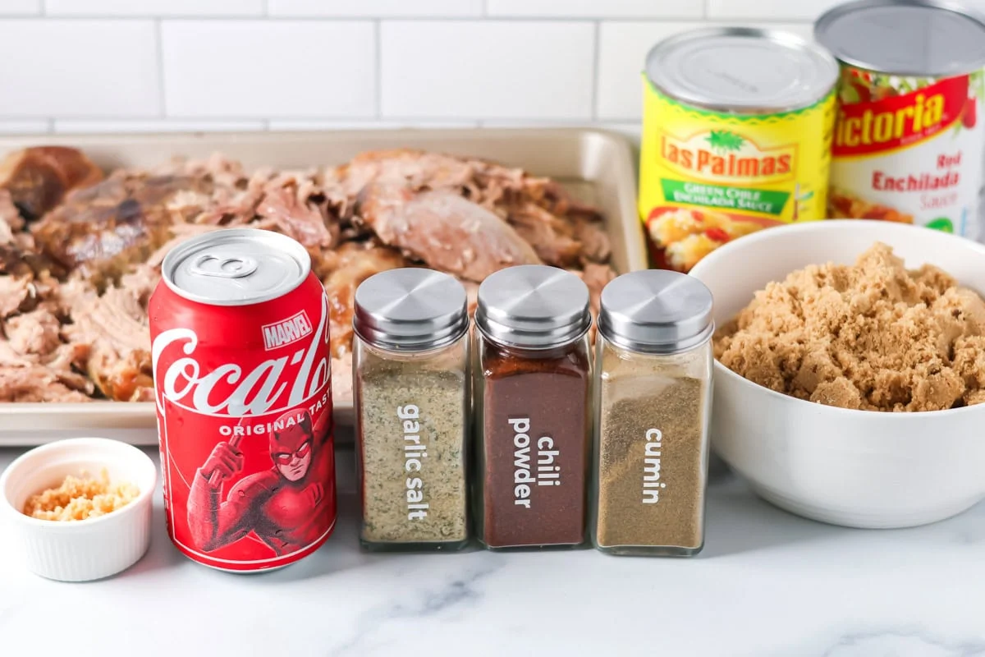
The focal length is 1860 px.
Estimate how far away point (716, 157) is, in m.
0.858
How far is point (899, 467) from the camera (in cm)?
73.6
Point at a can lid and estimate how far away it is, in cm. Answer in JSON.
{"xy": [743, 69], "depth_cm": 88.2}
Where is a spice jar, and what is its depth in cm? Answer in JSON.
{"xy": [652, 414], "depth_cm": 72.4}
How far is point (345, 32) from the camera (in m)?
0.970
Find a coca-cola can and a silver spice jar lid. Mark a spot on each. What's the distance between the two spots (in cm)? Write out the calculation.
Coca-cola can: pixel (243, 400), depth ~ 69.7 cm
Silver spice jar lid: pixel (656, 311), depth ~ 70.9 cm
Gap across the image ~ 15.9 cm
Depth gap = 70.9 - 69.7 = 1.2 cm
Total distance = sqrt(gap across the image**2 + depth gap**2) = sqrt(15.9**2 + 1.2**2) = 15.9 cm
